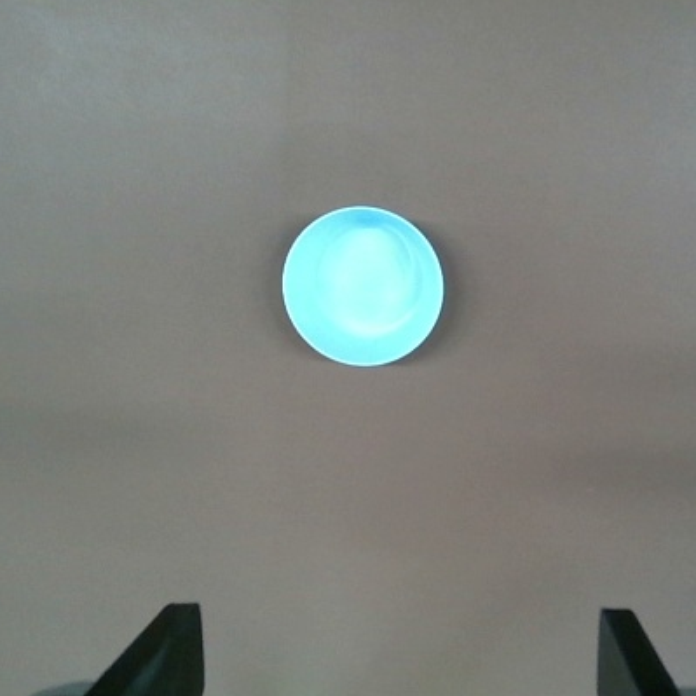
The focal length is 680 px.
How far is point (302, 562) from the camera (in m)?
0.615
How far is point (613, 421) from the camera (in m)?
0.581
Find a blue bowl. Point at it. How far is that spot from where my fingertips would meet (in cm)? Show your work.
Where the fingertips would meet: pixel (406, 623), depth ≈ 16.4 cm
Blue bowl: pixel (363, 274), depth ≈ 54.1 cm
Ahead = object depth − fingertip depth = 54.1 − 16.4 = 37.7 cm
Right of the fingertips ≈ -5.9 cm
Down from the fingertips ≈ -14.2 cm
Total distance = √(ahead² + right² + down²) = √(37.7² + (-5.9)² + (-14.2)²) = 40.7 cm
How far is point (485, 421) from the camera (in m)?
0.580
